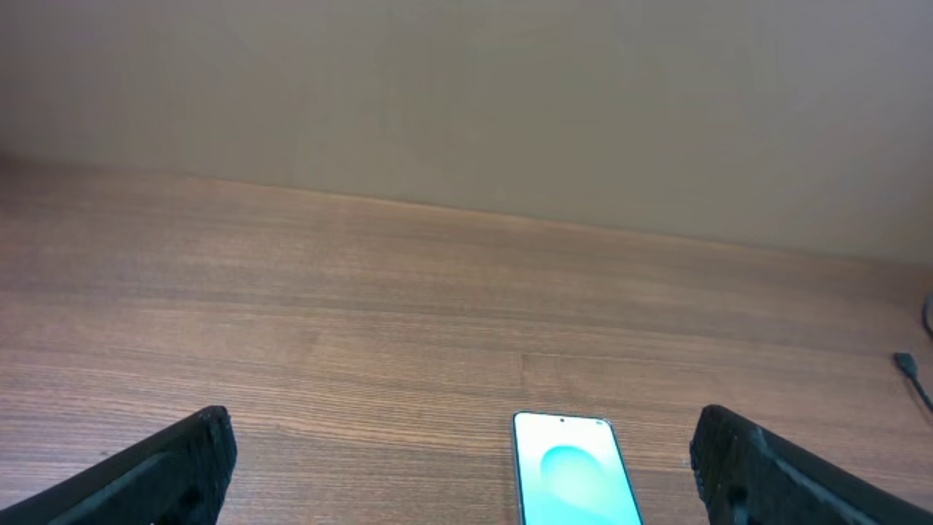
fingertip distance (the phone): 21.6 cm
